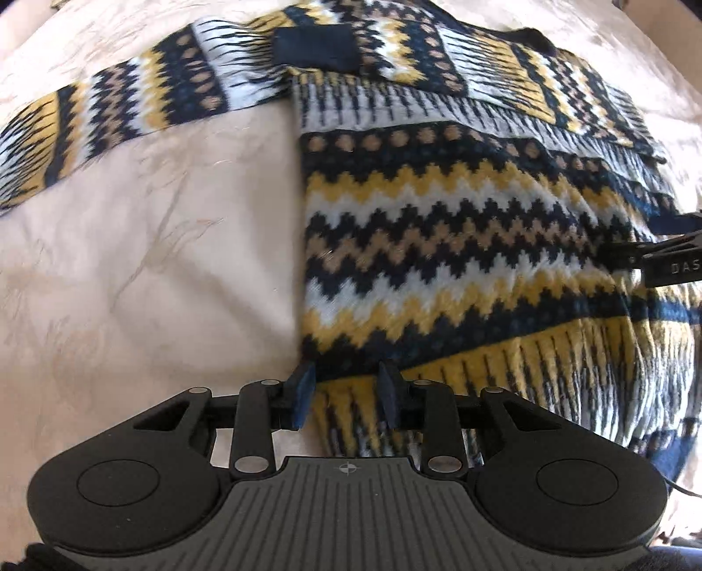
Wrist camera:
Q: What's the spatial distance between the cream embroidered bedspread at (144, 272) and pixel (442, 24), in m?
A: About 0.32 metres.
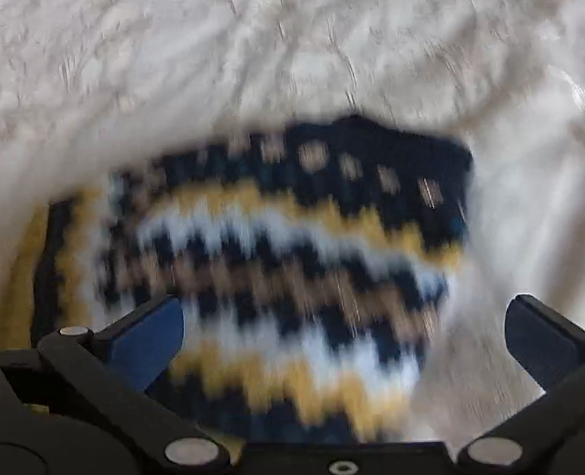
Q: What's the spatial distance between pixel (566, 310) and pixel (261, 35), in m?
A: About 0.26 metres.
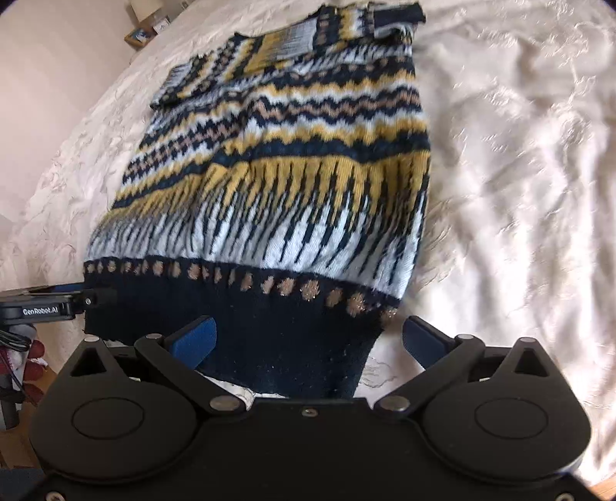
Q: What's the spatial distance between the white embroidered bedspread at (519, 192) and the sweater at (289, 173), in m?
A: About 0.16 metres.
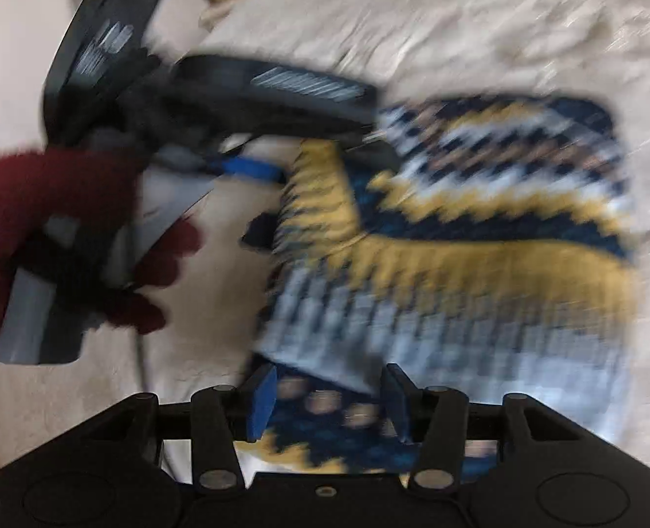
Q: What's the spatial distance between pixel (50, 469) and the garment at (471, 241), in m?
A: About 0.20 metres.
